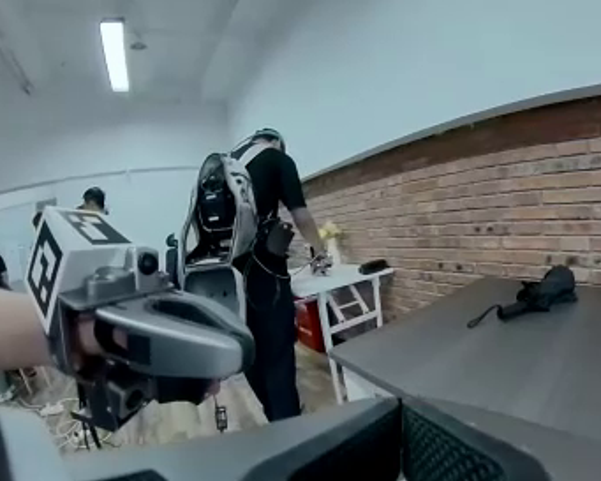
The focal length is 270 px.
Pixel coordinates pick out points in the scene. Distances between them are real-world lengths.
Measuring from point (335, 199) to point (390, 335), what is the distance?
4.764 ft

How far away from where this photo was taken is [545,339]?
38.3 centimetres

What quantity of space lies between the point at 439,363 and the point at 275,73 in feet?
9.15

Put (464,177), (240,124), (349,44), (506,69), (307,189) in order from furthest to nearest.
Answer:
(240,124)
(307,189)
(349,44)
(464,177)
(506,69)

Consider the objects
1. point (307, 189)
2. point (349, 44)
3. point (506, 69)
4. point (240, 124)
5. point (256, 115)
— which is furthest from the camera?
point (240, 124)

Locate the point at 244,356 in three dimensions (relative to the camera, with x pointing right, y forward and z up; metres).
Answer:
(-0.039, 0.167, -0.072)

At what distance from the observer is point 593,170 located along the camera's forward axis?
0.52 m

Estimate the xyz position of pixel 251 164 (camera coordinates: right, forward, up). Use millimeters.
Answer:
(-224, 1221, 329)

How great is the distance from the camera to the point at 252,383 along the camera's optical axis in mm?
1186

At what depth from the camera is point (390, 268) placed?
1499 mm

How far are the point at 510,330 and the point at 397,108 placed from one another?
3.674 feet

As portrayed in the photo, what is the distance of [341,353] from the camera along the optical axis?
59.9 cm

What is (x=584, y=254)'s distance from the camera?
1.844ft

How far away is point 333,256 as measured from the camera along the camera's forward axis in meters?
1.89

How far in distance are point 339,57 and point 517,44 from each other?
1151 mm

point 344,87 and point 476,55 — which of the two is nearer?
point 476,55

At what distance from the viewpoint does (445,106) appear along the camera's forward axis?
3.054ft

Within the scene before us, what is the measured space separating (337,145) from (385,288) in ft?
3.11

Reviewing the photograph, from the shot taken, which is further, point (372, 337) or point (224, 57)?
point (224, 57)

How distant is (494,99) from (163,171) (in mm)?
4076

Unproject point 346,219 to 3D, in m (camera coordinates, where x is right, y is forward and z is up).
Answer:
(0.313, 1.874, 0.152)

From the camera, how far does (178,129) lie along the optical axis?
3.92 m

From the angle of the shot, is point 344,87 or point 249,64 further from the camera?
point 249,64
